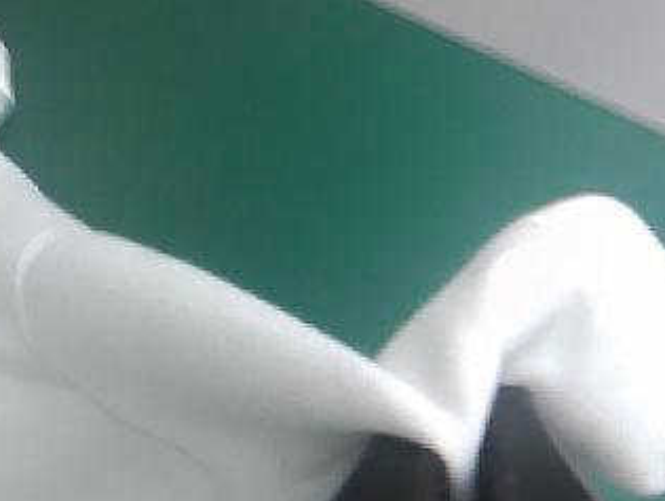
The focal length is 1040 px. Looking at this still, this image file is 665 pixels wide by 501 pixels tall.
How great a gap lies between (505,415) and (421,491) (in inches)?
0.70

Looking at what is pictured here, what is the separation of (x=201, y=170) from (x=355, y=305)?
0.113 meters

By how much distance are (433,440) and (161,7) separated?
0.547 metres

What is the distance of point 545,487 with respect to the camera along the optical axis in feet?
0.305

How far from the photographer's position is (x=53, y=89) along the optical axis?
575 mm

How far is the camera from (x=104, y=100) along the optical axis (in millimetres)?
573

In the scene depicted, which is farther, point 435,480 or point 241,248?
point 241,248

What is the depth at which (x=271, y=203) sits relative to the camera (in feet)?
1.769

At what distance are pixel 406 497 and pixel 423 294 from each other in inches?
16.57

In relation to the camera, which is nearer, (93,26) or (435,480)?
(435,480)

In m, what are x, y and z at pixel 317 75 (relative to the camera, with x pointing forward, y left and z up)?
(0.591, 0.008, 0.099)

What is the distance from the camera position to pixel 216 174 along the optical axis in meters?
0.548

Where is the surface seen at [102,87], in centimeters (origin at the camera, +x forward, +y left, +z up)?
(57.8, 12.4, 8.8)

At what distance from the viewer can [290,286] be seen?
512 mm

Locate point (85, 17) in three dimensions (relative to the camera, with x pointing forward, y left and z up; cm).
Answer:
(60.7, 14.0, 13.3)

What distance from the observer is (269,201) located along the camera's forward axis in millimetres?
540

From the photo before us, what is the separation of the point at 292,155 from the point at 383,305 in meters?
0.103

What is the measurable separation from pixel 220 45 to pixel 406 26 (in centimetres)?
11.0

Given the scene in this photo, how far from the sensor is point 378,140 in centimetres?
56.5

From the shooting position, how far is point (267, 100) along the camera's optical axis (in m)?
0.578
